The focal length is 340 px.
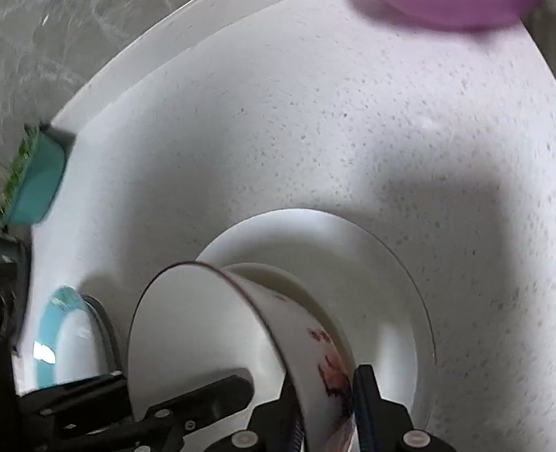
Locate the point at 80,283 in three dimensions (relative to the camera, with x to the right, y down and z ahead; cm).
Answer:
(-27.1, 6.5, 39.8)

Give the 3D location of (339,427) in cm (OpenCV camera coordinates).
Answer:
(1.9, 6.7, 9.8)

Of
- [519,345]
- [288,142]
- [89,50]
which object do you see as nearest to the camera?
[519,345]

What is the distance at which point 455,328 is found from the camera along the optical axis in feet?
0.552

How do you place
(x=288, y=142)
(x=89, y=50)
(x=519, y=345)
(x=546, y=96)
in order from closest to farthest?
(x=519, y=345) → (x=546, y=96) → (x=288, y=142) → (x=89, y=50)

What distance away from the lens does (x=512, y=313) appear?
15.3 centimetres

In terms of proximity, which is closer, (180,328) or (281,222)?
(180,328)

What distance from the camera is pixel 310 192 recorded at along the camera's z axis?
250 millimetres

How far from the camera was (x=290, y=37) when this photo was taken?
0.332 metres

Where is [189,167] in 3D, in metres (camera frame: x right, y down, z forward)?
(-0.091, -0.062, 0.336)

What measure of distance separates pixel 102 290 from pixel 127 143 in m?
0.203

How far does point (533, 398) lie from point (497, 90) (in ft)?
0.705

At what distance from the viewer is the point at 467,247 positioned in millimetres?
180

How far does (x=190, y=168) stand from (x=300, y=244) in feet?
0.626

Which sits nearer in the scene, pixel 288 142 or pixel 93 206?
pixel 288 142

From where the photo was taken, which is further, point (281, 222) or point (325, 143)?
point (325, 143)

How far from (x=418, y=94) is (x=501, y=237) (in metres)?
0.128

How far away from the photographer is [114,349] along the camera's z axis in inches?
12.29

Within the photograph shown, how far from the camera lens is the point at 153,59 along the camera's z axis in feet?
1.500

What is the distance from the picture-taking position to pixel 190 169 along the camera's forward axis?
334 mm

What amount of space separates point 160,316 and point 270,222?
8.5cm

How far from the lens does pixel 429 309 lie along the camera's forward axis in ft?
0.591

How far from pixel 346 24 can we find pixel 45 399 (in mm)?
392
